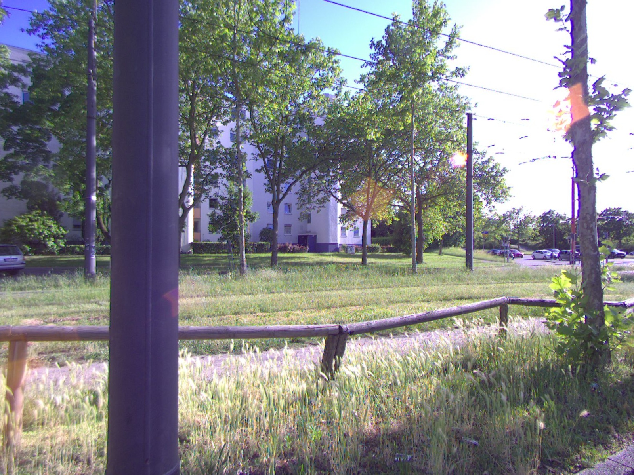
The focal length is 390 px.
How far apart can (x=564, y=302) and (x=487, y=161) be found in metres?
31.0

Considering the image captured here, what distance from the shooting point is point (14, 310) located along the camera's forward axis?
24.0ft

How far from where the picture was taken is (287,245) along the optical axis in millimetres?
46668

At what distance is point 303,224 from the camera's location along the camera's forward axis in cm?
5463

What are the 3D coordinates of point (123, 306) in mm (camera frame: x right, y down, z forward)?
(-3717, 1267, 7297)

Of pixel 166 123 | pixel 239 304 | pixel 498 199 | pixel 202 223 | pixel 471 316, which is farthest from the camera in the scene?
pixel 202 223

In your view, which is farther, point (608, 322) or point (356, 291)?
point (356, 291)

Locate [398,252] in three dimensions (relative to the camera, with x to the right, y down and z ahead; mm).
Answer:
(10149, 1811, 49261)

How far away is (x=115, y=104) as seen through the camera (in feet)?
5.75

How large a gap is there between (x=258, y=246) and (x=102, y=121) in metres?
43.1

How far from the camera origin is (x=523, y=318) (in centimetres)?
783

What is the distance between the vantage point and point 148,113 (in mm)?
1810

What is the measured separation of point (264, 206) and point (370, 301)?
139ft

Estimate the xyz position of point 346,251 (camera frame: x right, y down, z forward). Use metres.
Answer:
(3.49, 1.58, 45.94)

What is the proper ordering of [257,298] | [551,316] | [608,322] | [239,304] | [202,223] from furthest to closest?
[202,223], [257,298], [239,304], [551,316], [608,322]

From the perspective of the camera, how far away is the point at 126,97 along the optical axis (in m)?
1.73

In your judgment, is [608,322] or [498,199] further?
[498,199]

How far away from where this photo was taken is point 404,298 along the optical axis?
9871 mm

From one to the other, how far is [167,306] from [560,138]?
22.9 feet

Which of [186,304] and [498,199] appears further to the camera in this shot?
[498,199]

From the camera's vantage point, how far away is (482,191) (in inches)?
1406

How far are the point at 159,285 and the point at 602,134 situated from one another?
10.1 meters

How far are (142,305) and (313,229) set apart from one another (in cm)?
4559
